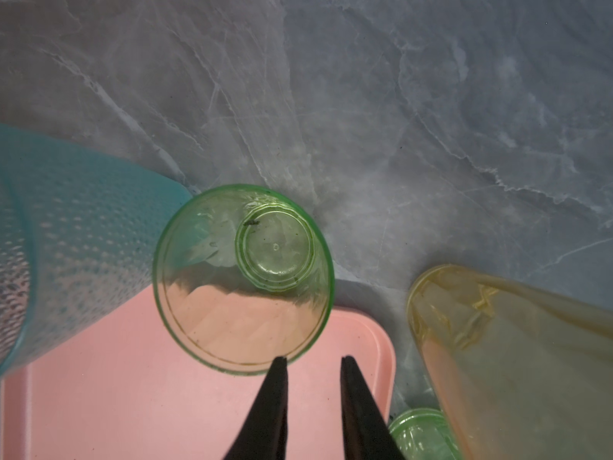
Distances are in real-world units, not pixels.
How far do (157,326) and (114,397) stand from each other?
0.206ft

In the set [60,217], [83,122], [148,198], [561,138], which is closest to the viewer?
[60,217]

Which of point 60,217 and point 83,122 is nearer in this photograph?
point 60,217

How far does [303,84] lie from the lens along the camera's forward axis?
0.556ft

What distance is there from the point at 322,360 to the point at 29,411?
0.223 m

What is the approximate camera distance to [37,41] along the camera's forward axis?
0.179 m

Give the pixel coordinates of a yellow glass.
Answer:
(517, 338)

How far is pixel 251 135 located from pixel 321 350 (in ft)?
0.484

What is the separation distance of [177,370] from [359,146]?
197mm

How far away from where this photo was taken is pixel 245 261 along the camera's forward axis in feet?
0.581

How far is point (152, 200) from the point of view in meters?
0.132

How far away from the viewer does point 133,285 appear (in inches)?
4.79

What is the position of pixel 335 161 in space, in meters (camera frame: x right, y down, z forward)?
(0.020, -0.043, 0.173)

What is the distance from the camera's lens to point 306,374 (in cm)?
18.7

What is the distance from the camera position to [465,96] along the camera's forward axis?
0.163 metres

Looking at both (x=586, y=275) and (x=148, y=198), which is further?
(x=586, y=275)

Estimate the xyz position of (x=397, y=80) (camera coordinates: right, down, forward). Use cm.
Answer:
(6.0, -9.2, 16.5)

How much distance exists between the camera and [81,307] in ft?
0.293
